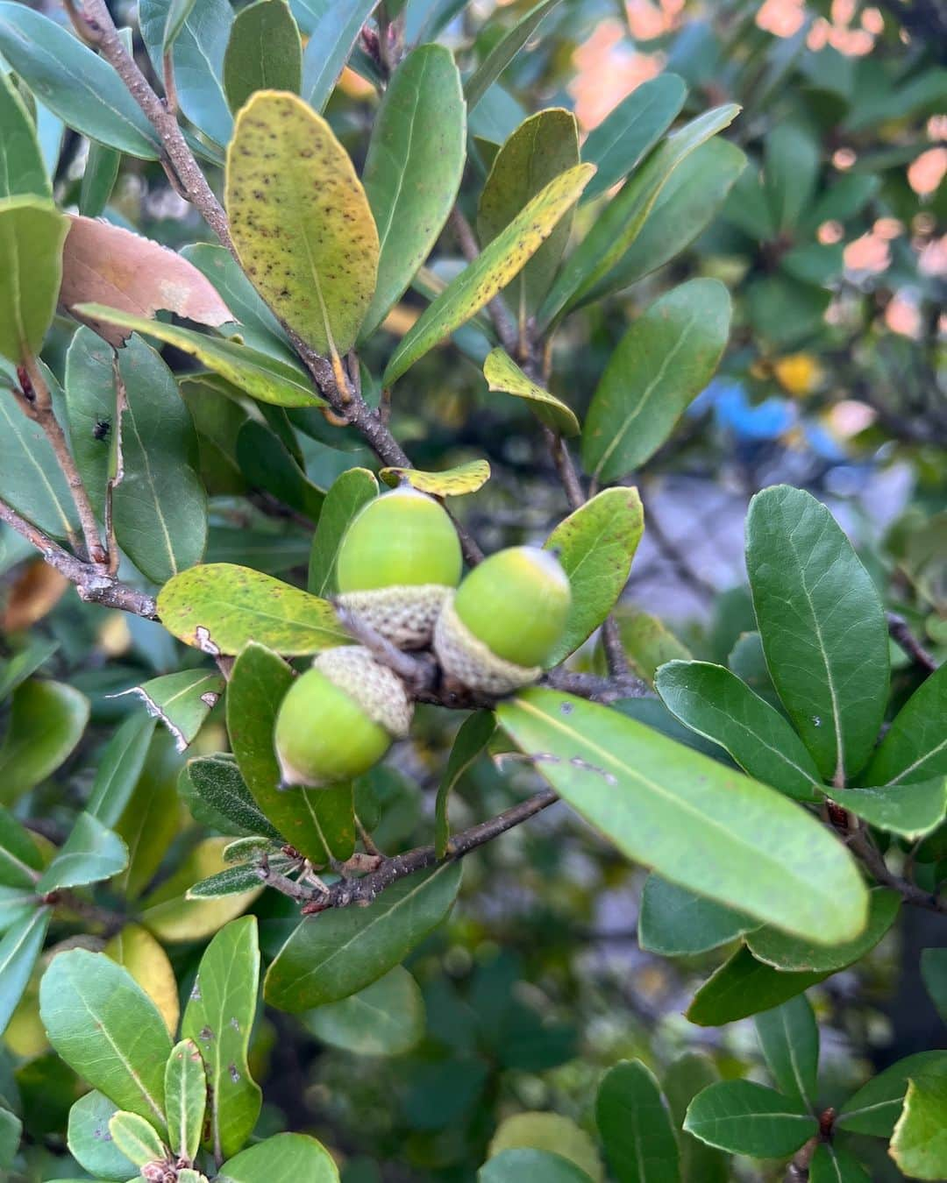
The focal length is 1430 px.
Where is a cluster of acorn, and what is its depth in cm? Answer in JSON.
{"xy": [415, 617], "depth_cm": 16.8}
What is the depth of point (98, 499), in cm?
20.8
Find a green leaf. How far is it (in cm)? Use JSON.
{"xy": [690, 818], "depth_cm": 14.9}
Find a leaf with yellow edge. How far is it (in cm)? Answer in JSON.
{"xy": [302, 220], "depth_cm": 18.0}
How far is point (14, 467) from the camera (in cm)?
21.7
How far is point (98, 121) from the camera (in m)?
0.202
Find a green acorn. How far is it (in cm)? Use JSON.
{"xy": [399, 565], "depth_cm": 16.6}
